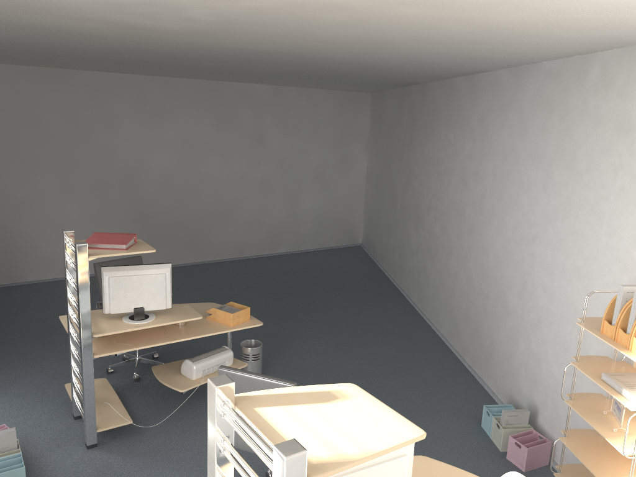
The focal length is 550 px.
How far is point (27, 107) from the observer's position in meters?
7.41

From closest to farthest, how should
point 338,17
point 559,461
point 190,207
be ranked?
point 338,17
point 559,461
point 190,207

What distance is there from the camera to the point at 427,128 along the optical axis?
7.20 m

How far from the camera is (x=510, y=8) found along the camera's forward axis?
8.06 ft

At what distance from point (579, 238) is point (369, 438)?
109 inches

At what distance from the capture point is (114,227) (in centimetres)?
838

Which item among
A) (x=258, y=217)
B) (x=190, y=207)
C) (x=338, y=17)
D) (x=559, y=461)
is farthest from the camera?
(x=258, y=217)

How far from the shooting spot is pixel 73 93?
7692 mm

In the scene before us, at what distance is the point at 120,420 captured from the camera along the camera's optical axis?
424 cm

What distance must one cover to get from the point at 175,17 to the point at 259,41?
0.92 m

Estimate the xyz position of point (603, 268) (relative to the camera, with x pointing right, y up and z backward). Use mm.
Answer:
(1878, -198, -3624)

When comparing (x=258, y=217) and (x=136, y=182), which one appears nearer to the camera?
(x=136, y=182)

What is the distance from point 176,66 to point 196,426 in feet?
13.4

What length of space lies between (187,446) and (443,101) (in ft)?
15.6

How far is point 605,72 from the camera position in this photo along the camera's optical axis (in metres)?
3.63

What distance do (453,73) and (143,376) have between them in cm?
435

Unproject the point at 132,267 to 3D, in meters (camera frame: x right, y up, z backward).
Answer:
(-1.43, -0.22, -4.24)

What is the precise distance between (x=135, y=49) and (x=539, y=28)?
335cm

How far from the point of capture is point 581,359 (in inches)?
130

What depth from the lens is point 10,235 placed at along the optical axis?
760 cm

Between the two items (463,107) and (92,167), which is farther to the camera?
(92,167)

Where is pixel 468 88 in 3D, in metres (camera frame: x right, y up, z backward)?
(1.61, 1.60, -5.89)

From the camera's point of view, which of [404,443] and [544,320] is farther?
[544,320]
